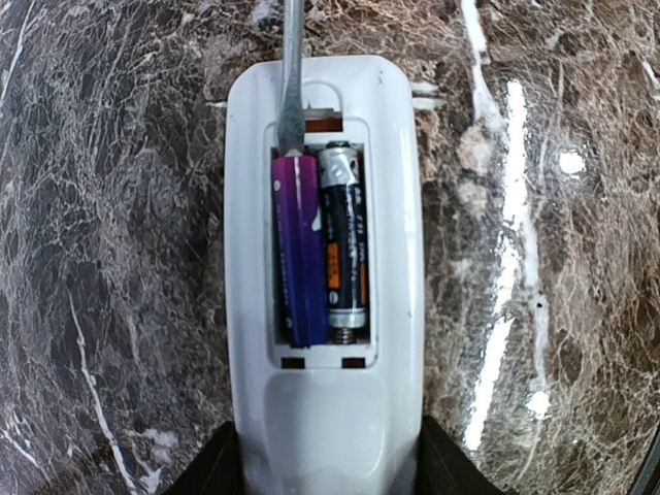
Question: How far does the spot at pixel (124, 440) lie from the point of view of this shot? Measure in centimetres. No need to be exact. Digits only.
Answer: 12

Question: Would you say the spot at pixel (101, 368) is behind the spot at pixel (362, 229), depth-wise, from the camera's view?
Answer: yes

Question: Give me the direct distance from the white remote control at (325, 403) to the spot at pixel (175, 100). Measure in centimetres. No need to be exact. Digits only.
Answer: 11

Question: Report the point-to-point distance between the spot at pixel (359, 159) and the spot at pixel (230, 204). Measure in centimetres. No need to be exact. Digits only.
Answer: 3

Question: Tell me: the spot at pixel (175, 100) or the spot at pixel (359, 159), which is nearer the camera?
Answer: spot at pixel (359, 159)

